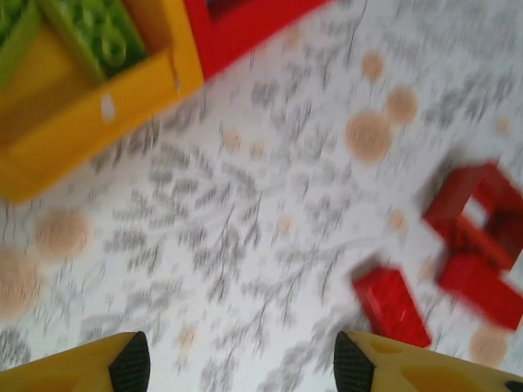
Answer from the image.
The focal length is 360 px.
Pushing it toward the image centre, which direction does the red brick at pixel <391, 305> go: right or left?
left
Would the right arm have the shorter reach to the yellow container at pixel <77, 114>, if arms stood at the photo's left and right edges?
no
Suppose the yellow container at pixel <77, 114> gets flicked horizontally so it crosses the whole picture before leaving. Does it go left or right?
right
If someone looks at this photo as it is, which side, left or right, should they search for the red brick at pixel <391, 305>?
right
